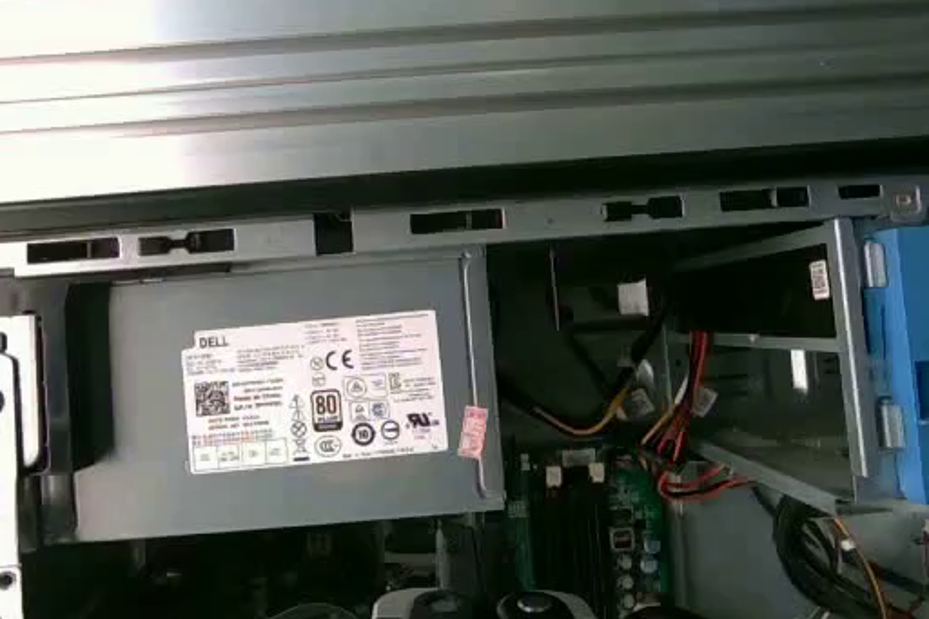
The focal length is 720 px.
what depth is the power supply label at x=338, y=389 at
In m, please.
0.215

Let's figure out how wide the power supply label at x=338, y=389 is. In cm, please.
4.2

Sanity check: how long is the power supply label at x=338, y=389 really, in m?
0.077

